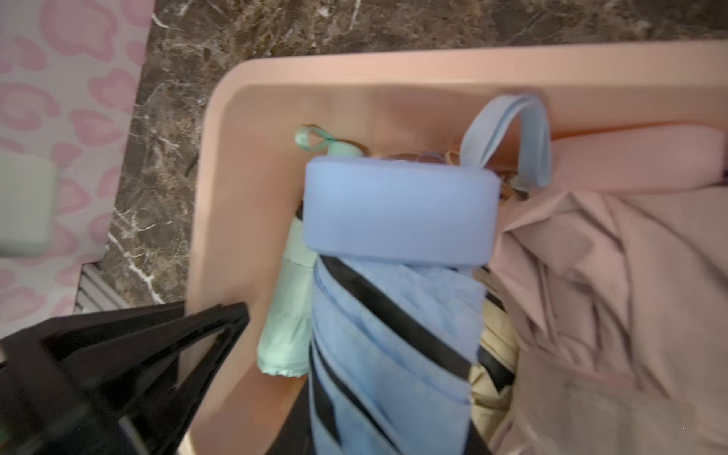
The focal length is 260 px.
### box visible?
yep

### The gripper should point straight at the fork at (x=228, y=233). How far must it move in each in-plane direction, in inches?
I don't see the fork anywhere in the frame.

